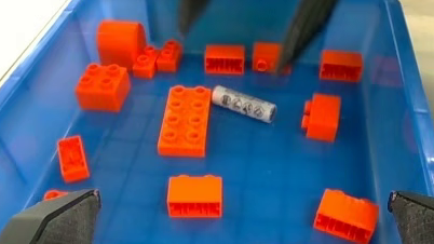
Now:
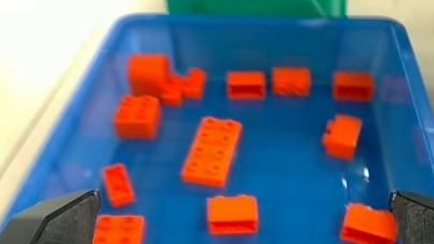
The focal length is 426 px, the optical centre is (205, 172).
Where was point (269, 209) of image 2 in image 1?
[237, 192]
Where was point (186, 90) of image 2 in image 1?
[159, 61]
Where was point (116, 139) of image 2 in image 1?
[77, 110]
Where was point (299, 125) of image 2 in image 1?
[278, 105]
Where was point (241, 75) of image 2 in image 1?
[220, 48]
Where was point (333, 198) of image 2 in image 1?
[308, 183]
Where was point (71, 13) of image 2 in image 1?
out of view
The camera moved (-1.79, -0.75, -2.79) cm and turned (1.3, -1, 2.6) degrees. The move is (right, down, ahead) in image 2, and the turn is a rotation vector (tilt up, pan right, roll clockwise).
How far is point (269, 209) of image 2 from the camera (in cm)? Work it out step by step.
Same point in image 1: (237, 192)
Lens distortion: small
Without the rotation = (237, 192) rotated by (-1.3, 1, -2.6) degrees = (246, 200)
Parallax in x = 246 - 269 = -23 px
Pixels from centre = 246 - 205 = 41 px
Depth = (focal length × move right - pixels from centre × move ahead) / parallax = (426 × (-1.79) - 41 × (-2.79)) / (-23) = (-762.54 - (-114.39)) / (-23) = -648.15 / (-23) = 28.2 cm
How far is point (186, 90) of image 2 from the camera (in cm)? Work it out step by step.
Same point in image 1: (159, 61)
Lens distortion: small
Without the rotation = (159, 61) rotated by (-1.3, 1, -2.6) degrees = (162, 73)
Parallax in x = 162 - 186 = -24 px
Pixels from centre = 162 - 205 = -43 px
Depth = (focal length × move right - pixels from centre × move ahead) / parallax = (426 × (-1.79) - (-43) × (-2.79)) / (-24) = (-762.54 - 119.97) / (-24) = -882.51 / (-24) = 36.8 cm
